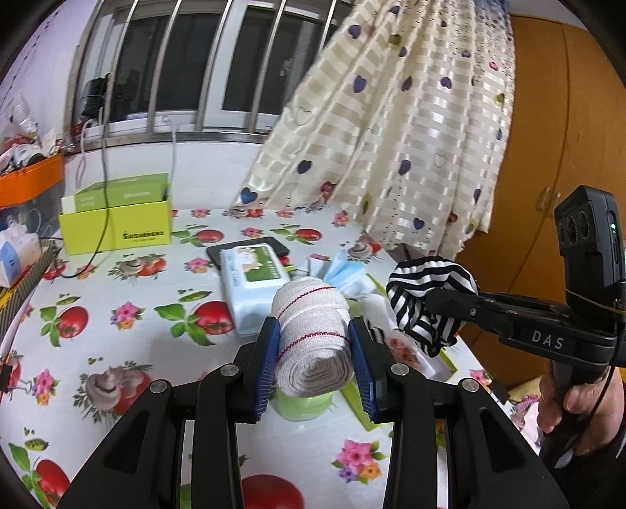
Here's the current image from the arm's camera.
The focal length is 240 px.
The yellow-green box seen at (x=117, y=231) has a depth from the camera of 36.5 centimetres.
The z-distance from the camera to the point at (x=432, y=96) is 58.2 centimetres.
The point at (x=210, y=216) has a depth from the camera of 59.3 centimetres.
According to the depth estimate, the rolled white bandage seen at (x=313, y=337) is 10.4 centimetres from the camera.
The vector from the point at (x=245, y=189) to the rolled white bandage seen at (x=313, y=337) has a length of 58.2 centimetres.
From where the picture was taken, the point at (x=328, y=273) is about 32.8 centimetres away.
